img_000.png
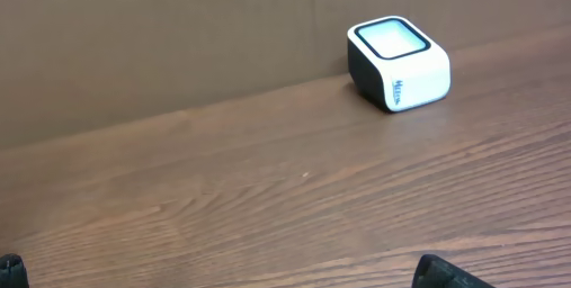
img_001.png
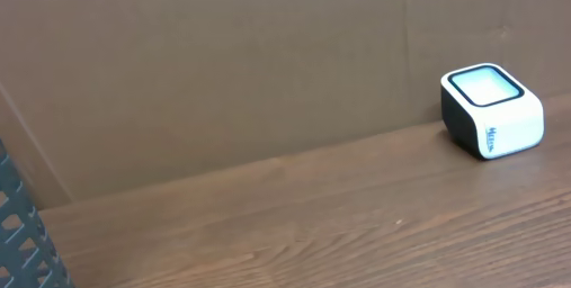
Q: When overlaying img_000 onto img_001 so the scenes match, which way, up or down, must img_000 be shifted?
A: down
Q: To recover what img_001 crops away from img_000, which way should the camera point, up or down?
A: down
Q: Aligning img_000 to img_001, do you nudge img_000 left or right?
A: right
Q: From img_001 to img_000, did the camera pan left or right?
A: right
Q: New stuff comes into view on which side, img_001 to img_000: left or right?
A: right
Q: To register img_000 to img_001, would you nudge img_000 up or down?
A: down
